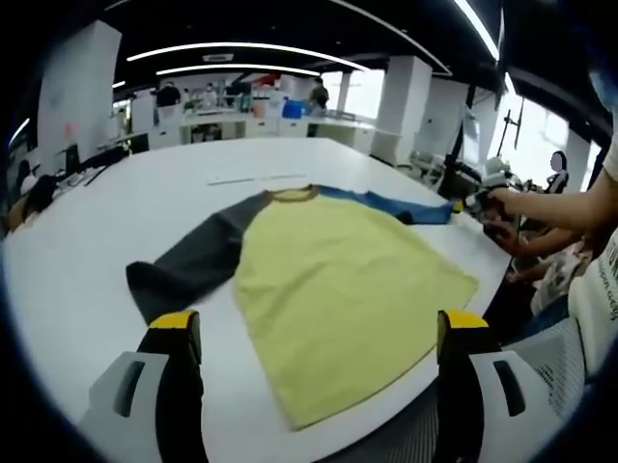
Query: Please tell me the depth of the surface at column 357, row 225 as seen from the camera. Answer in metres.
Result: About 0.395 m from the camera.
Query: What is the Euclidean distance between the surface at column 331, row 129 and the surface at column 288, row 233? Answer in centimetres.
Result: Best guess: 341.7 cm.
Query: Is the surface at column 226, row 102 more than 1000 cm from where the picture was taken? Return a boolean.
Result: False
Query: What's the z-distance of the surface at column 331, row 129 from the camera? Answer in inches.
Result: I'd say 129.1 in.
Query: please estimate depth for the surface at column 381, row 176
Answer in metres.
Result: Roughly 0.720 m.
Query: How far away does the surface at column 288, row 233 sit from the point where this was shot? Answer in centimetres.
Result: 34.1 cm.
